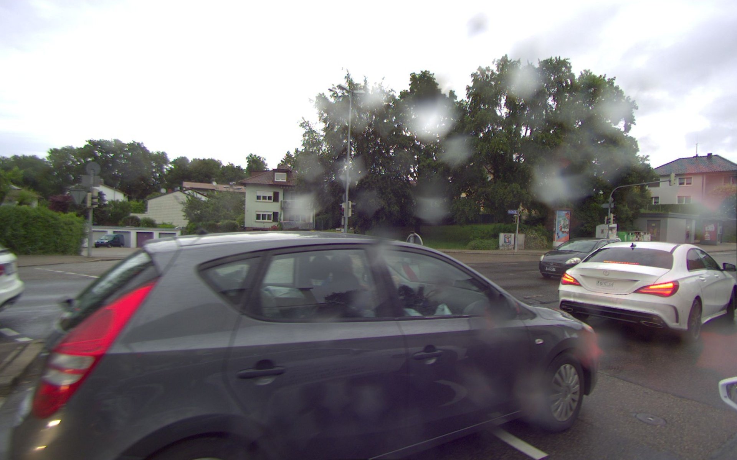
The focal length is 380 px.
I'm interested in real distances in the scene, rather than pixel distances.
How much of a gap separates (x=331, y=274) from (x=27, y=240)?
4.89 metres

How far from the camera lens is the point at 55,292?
5261mm

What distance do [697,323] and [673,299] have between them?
0.37m

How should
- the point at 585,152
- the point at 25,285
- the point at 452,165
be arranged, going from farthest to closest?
the point at 585,152 > the point at 452,165 > the point at 25,285

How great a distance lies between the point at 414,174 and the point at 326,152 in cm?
1495

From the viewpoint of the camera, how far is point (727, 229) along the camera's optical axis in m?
46.7

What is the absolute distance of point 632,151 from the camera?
3669cm

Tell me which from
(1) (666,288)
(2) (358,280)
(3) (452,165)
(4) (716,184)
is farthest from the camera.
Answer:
(4) (716,184)

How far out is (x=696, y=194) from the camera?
5932cm

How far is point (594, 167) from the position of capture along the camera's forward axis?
3758 centimetres

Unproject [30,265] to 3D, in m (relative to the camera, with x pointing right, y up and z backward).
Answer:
(-4.53, -0.42, -5.01)

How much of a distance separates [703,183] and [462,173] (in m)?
49.6

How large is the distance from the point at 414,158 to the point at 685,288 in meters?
34.9

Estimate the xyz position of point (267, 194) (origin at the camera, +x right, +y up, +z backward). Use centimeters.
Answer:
(-1463, 524, -5335)

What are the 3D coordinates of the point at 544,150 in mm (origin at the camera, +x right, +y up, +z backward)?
(15123, 6944, -33033)

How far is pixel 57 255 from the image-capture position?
5.43 metres

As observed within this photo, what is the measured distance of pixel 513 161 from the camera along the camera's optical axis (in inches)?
1348

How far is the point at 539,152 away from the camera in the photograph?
104 feet

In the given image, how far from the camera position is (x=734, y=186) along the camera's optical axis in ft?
156

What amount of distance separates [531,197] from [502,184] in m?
5.27

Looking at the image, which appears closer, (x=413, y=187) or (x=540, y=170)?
(x=540, y=170)

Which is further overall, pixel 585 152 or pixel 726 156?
pixel 726 156

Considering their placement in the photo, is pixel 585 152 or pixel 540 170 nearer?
pixel 540 170
